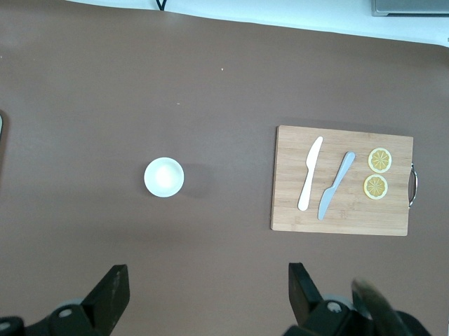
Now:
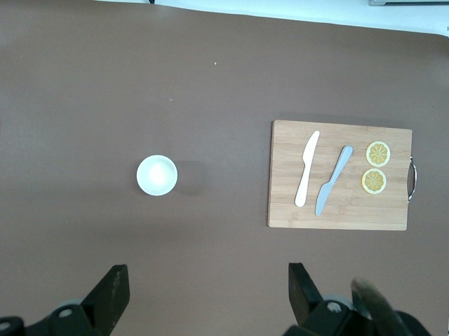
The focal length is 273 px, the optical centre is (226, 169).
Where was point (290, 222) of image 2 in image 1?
[293, 225]
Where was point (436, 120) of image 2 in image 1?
[437, 128]
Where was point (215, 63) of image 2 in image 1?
[222, 69]
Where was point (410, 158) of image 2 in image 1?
[411, 165]
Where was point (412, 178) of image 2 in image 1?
[413, 185]
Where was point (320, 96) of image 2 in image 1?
[323, 102]
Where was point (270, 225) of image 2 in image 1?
[273, 229]
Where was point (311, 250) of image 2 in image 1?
[313, 253]
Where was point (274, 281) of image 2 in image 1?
[276, 283]
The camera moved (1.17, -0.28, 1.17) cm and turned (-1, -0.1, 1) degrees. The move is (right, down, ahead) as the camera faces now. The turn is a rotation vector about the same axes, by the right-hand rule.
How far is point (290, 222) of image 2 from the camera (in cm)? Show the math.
Same point in image 1: (293, 225)
Lens distortion: small
Corrected for the turn = (293, 225) rotated by (1, 0.1, -1) degrees = (294, 219)
Parallax in x = 294 - 290 = 4 px, too small to triangulate
Depth by eye ≈ 60.8 cm
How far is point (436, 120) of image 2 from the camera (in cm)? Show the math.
Same point in image 1: (437, 128)
Lens distortion: small
Corrected for the turn = (437, 128) rotated by (1, 0.1, -1) degrees = (438, 119)
Parallax in x = 438 - 436 = 2 px, too small to triangulate
Depth by eye ≈ 64.5 cm
